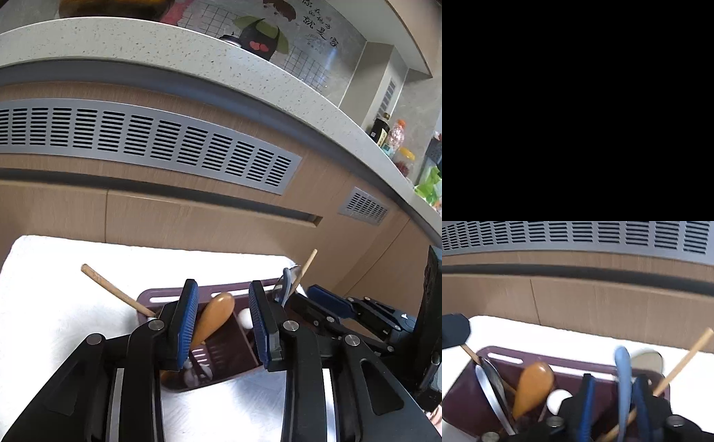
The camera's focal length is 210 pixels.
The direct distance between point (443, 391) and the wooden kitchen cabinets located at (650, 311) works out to 14.1in.
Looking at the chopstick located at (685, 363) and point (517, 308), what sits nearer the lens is the chopstick located at (685, 363).
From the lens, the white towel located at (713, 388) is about 9.8in away.
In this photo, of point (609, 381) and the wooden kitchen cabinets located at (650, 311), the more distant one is the wooden kitchen cabinets located at (650, 311).
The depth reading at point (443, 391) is 11.7in.
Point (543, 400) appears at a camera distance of 7.2in.
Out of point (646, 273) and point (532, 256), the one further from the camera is point (532, 256).
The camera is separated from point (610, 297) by 12.6in.
